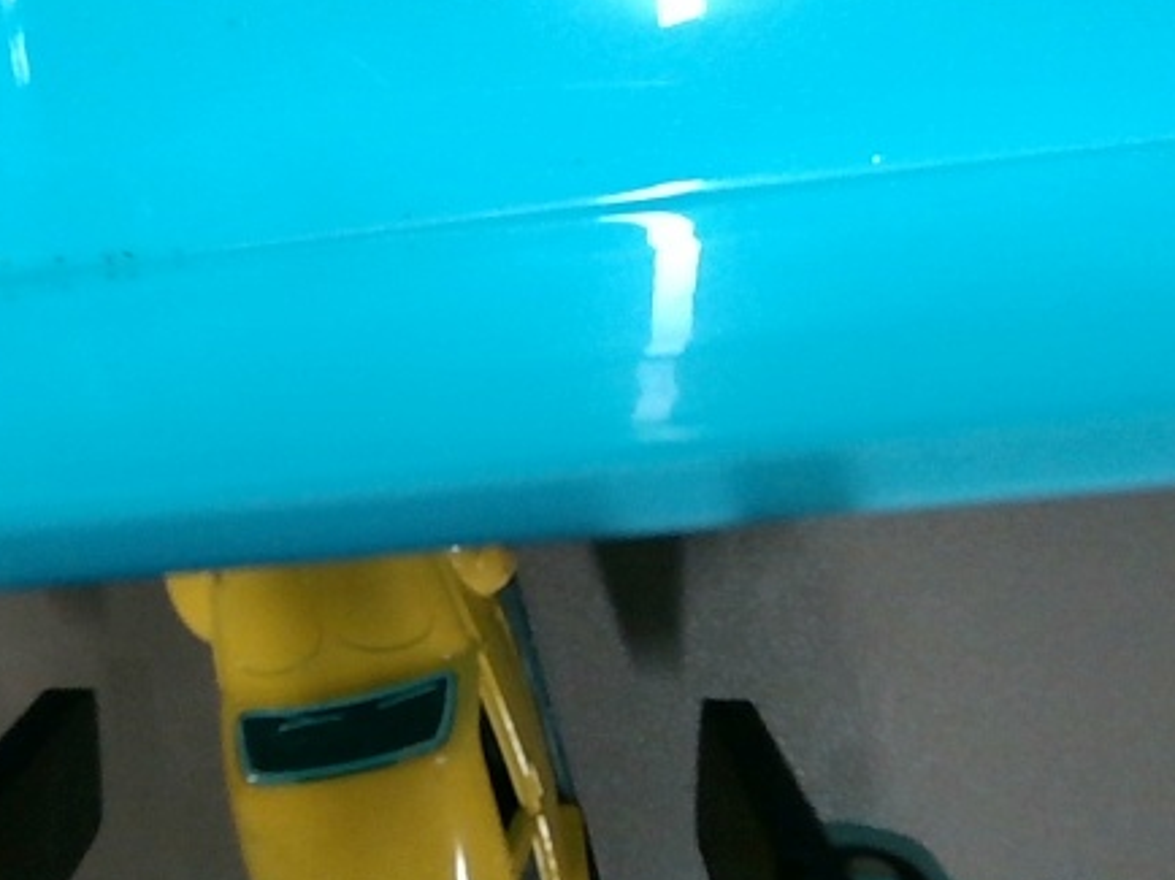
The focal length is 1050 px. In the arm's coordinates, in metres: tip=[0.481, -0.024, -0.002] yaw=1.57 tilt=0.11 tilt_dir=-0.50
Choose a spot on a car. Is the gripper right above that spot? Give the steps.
Car: at (404, 786)
Going straight down, the gripper lands at: (400, 760)
Offset right in the picture ≈ 0.004 m
Offset up in the picture ≈ 0.013 m (measured parallel to the ground, though from here the point appears below the landing spot)
Picture right, in the arm's axes = (cos(yaw), sin(yaw)) = (cos(1.57), sin(1.57)) = (0.001, 1.000)
Picture up, in the arm's axes = (-sin(yaw), cos(yaw)) = (-1.000, 0.001)
Move = offset right · picture right + offset up · picture up = 0.004 · (0.001, 1.000) + 0.013 · (-1.000, 0.001) = (-0.013, 0.004) m
Goal = tip + move = (0.481, -0.024) + (-0.013, 0.004) = (0.468, -0.020) m
Distance to move = √((-0.013)² + 0.004²) = 0.014 m
Lined up (within 0.02 m)? 0.014 < 0.02, so yes
